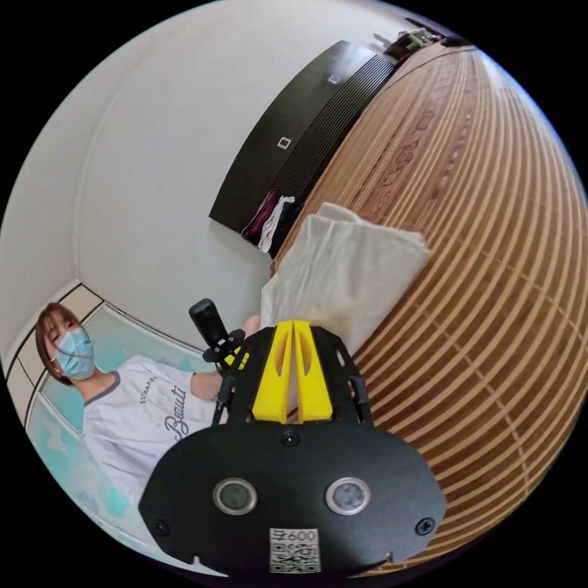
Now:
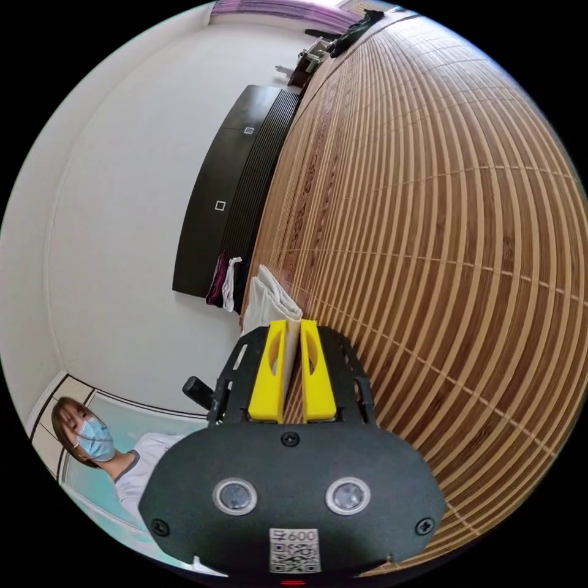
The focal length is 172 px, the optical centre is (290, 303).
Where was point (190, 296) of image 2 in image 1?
[226, 228]
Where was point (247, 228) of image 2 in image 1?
[306, 173]
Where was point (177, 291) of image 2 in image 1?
[214, 219]
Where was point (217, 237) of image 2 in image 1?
[272, 174]
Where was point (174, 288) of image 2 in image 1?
[211, 215]
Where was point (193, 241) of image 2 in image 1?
[244, 172]
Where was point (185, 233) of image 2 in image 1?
[238, 162]
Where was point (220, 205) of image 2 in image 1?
[284, 142]
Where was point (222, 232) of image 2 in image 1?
[279, 170]
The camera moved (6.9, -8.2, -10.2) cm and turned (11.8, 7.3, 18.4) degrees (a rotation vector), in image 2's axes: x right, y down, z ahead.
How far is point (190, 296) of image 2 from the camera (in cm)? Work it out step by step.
Match in image 1: (226, 228)
Lens distortion: too large to triangulate
Estimated depth ≈ 164.5 cm
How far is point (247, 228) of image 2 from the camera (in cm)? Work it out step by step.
Match in image 1: (306, 173)
Lens distortion: too large to triangulate
Estimated depth ≈ 148.4 cm
